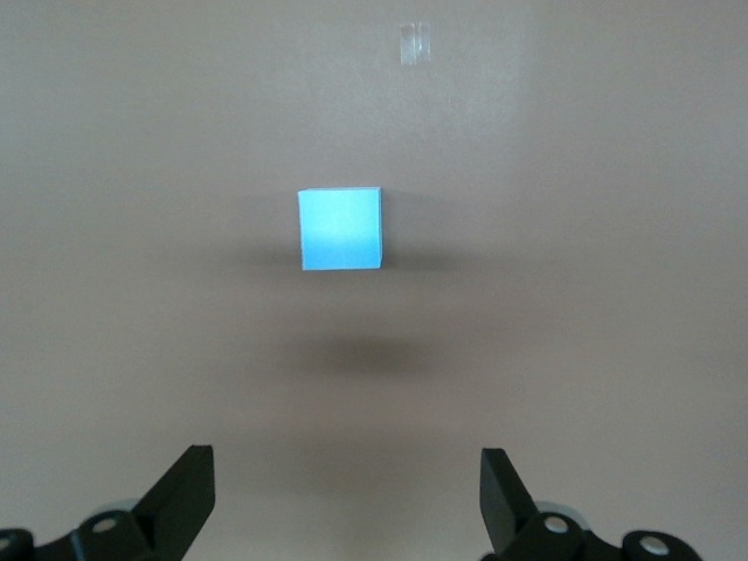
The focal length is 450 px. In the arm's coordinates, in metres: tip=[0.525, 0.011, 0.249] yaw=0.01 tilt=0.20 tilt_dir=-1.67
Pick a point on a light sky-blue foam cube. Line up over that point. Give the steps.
Light sky-blue foam cube: at (341, 219)
Going straight down, the gripper lands at: (371, 274)
Offset right in the image ≈ -0.019 m
Offset up in the image ≈ 0.058 m
Image right, in the arm's axes = (cos(yaw), sin(yaw)) = (cos(0.01), sin(0.01)) = (1.000, 0.010)
Image up, in the arm's axes = (-sin(yaw), cos(yaw)) = (-0.010, 1.000)
Move = offset right × image right + offset up × image up = -0.019 × (1.000, 0.010) + 0.058 × (-0.010, 1.000) = (-0.020, 0.058) m
Goal = tip + move = (0.525, 0.011) + (-0.020, 0.058) = (0.505, 0.069) m
Length of the move = √((-0.020)² + 0.058²) = 0.061 m
Lined up already (within 0.02 m)? 0.061 ≥ 0.02, so no
